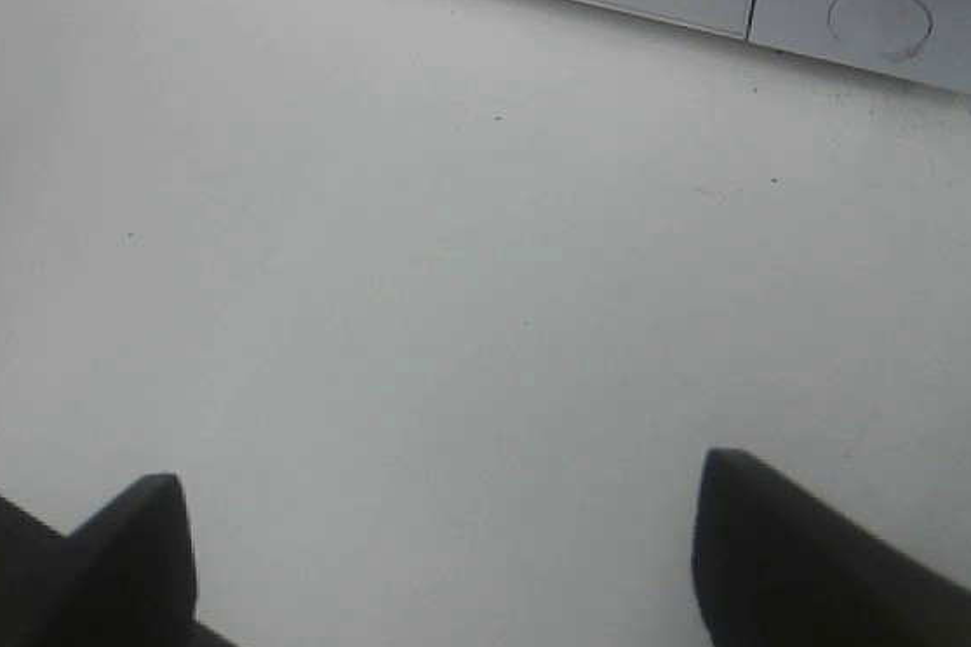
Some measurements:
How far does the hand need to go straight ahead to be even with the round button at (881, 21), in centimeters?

The axial distance from the jaws to the round button at (881, 21) is 22.9 centimeters.

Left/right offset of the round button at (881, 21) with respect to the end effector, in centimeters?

The left/right gap between the gripper fingers and the round button at (881, 21) measures 17.1 centimeters to the right.

